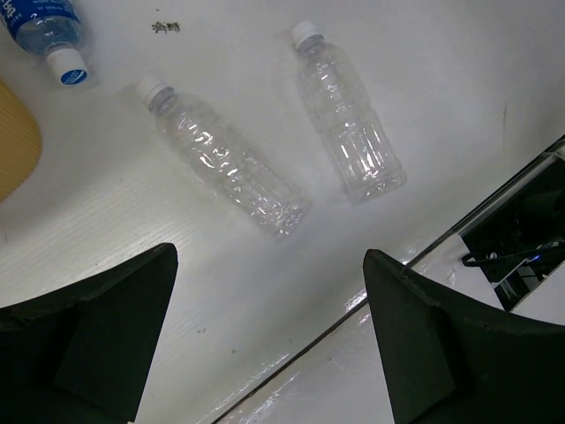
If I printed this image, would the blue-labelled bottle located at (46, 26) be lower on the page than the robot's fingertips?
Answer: No.
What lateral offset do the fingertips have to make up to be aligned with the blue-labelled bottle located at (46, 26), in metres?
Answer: Estimate: 0.214 metres left.
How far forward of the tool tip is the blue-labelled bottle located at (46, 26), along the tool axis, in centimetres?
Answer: 25.2 centimetres in the pointing direction.
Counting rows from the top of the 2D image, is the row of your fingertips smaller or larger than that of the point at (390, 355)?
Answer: The row number is smaller for the fingertips.
